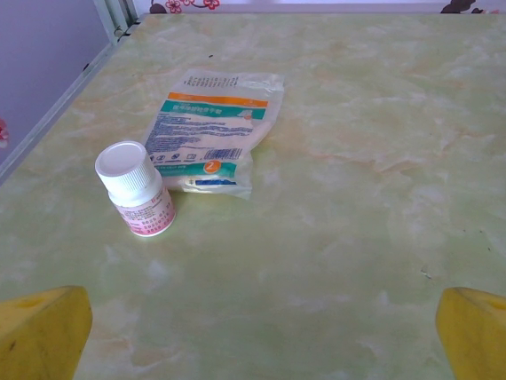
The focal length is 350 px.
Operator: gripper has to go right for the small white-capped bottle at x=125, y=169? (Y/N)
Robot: N
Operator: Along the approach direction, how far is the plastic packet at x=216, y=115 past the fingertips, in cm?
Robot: 17.9cm
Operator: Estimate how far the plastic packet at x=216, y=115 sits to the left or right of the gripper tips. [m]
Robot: 0.036m to the left
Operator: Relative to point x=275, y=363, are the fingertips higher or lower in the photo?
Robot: higher
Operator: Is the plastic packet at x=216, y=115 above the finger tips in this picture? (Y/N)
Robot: Y
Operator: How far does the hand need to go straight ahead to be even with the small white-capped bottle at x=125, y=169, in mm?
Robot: 77mm
